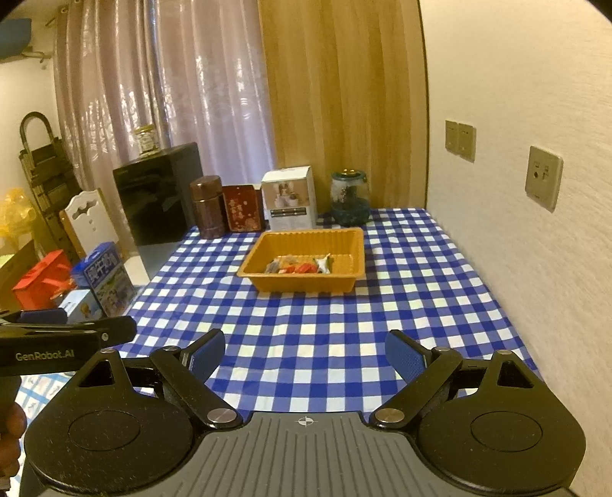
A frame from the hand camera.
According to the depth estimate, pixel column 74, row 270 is 85 centimetres from the camera.
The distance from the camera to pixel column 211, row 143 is 167 centimetres.
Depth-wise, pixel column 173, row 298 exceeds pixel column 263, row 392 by 23 centimetres.
